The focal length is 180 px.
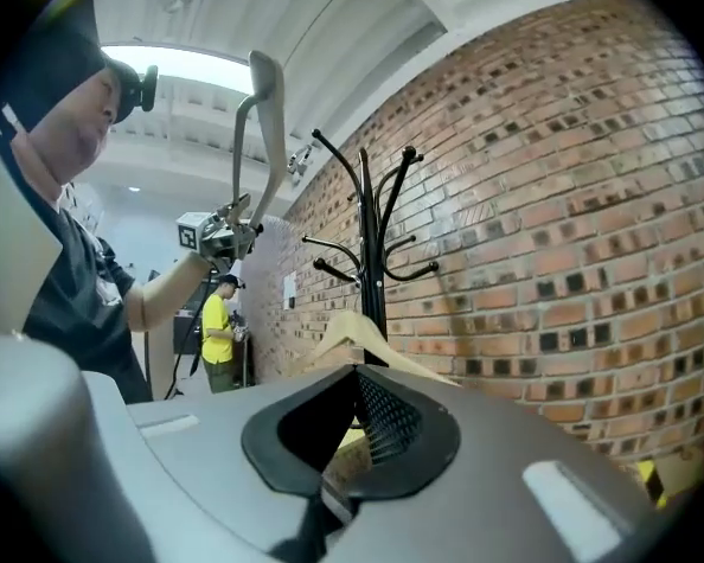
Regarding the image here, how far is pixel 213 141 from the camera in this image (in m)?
1.254

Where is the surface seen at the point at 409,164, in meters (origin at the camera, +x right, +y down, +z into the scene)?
(0.087, -0.180, 0.236)

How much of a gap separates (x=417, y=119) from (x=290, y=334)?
167.8 cm

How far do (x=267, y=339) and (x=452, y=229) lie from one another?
2.263 metres

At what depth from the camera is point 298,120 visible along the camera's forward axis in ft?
4.125

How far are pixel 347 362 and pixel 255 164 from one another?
2126 mm

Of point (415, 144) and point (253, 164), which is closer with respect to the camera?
point (415, 144)

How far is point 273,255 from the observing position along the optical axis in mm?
2182

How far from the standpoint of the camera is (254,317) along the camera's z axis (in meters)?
2.883

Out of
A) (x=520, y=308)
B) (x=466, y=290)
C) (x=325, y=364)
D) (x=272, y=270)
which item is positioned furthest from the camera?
(x=272, y=270)

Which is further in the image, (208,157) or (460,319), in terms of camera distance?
(208,157)

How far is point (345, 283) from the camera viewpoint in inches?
36.10

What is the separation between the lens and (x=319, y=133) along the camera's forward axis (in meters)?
0.345

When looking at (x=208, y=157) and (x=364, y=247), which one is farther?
(x=208, y=157)

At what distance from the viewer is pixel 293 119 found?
4.057 ft

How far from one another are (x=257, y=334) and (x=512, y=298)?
117.69 inches

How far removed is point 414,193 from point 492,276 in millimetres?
419

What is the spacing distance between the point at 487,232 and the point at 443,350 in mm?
371

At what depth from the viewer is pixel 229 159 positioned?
4.689 feet

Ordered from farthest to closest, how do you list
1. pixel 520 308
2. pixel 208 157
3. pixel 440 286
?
1. pixel 208 157
2. pixel 440 286
3. pixel 520 308

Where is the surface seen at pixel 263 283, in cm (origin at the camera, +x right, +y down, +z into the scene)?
(-128.6, 3.7, 245.1)

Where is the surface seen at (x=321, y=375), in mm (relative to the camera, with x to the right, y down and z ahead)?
(-18, 54, 96)

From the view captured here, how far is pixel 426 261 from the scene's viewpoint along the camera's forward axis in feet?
1.886
